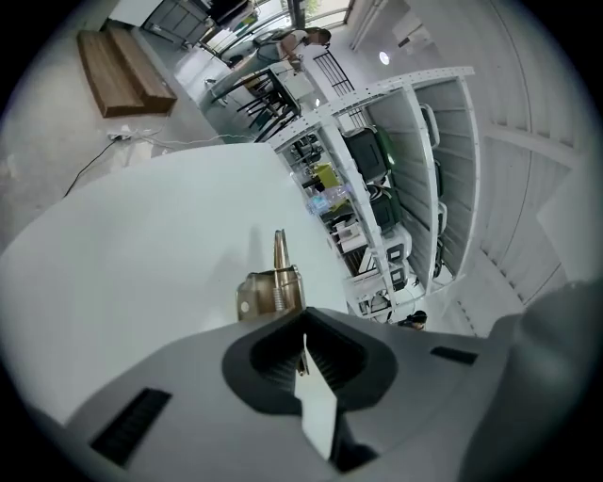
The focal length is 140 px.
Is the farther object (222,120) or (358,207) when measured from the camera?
(222,120)

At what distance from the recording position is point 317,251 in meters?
0.451

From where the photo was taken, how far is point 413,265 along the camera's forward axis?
154.2 centimetres

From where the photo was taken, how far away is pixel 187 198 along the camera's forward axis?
12.5cm

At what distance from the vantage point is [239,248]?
16.9cm

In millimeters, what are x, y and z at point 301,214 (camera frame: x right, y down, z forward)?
(-4, -90, 470)

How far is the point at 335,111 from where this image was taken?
46.1 cm

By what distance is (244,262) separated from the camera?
0.166 m

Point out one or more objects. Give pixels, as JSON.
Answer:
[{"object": "table", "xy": [142, 246]}]

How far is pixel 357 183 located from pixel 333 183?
1.743m

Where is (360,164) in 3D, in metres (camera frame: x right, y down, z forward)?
(0.312, -0.412, 0.678)

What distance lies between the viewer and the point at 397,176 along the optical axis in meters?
1.032

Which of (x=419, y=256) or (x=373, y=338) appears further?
(x=419, y=256)

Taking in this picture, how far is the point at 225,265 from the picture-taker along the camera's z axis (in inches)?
5.49

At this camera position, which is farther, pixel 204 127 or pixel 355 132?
pixel 204 127

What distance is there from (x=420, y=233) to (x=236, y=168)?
1407 millimetres

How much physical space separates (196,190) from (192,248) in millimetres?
72

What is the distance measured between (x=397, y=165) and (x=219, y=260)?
4.339 feet
